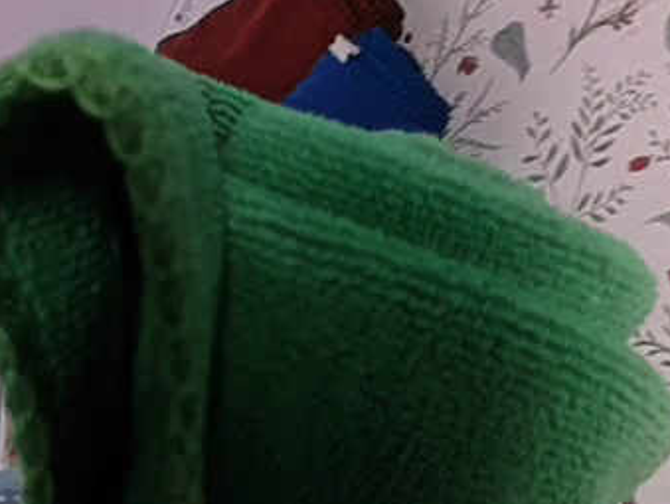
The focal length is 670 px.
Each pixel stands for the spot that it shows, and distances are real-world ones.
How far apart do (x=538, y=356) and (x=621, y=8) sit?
0.851 ft

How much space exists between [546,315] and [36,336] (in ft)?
0.16

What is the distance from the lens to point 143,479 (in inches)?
2.32

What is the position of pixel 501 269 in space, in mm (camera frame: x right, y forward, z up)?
(17, 66, -2)

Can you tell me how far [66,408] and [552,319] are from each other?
4.7 cm

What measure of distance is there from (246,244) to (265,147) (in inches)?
0.40

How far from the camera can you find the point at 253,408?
62mm

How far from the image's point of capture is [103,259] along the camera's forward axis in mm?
59

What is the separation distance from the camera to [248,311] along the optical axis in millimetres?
61

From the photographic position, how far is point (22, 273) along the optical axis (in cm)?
5.4

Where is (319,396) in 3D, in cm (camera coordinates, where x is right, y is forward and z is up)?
(-0.1, 6.1, -1.3)

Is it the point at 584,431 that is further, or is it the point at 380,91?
the point at 380,91

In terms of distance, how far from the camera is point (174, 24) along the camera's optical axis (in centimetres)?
53.6

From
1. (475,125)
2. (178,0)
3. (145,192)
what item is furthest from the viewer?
(178,0)

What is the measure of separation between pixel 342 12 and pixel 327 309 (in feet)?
0.95

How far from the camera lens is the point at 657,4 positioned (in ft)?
0.84

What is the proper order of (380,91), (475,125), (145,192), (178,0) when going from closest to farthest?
(145,192), (380,91), (475,125), (178,0)

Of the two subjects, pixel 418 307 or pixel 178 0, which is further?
pixel 178 0

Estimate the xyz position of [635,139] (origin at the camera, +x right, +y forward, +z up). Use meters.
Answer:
(0.121, 0.253, 0.047)

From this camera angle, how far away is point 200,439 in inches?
2.36

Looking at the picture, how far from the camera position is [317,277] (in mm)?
62

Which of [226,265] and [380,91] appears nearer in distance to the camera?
[226,265]
